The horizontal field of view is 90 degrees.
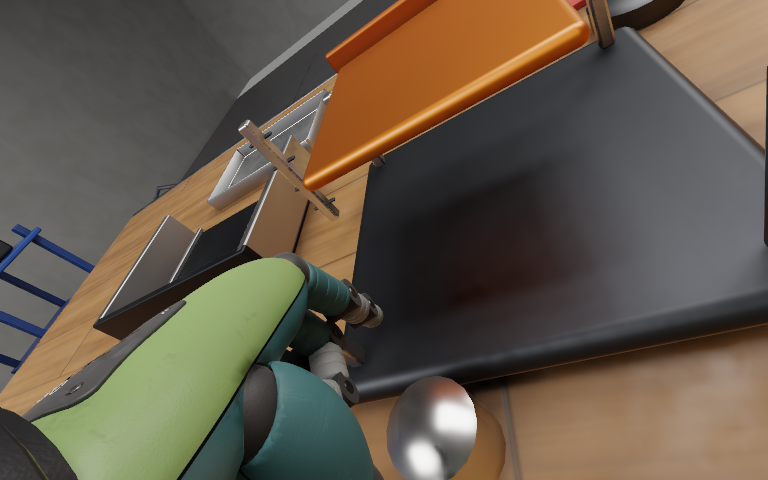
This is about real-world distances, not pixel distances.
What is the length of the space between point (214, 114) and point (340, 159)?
7464 millimetres

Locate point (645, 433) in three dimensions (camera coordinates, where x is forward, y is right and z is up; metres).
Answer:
(0.172, 0.117, -0.087)

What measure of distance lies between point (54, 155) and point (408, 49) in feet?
18.394

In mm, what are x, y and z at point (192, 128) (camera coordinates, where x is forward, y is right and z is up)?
(6180, -3079, 1793)

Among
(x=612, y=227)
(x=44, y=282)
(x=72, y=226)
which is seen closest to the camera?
(x=612, y=227)

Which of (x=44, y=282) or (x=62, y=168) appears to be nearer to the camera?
(x=44, y=282)

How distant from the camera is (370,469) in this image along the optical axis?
106 mm

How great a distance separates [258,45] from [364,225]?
27.469 ft

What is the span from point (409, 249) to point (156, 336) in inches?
9.17

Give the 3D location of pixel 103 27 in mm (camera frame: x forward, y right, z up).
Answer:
(5459, -3984, 3018)

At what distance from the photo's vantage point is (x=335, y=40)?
211.23 inches

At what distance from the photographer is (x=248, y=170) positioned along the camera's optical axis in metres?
0.784

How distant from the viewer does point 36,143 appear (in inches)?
166.46

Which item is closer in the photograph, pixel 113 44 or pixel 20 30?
pixel 20 30

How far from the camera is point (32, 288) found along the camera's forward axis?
2531 millimetres

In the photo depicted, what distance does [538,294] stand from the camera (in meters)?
0.219

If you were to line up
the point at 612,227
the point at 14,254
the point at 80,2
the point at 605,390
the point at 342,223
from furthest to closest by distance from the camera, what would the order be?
1. the point at 80,2
2. the point at 14,254
3. the point at 342,223
4. the point at 612,227
5. the point at 605,390

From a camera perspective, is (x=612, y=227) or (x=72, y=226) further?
(x=72, y=226)

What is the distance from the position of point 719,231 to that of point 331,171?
0.630 feet

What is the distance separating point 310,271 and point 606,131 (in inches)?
9.15

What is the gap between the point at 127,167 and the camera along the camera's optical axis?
5018mm

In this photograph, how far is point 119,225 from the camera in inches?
183.80

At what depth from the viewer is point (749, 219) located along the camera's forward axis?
0.180 meters
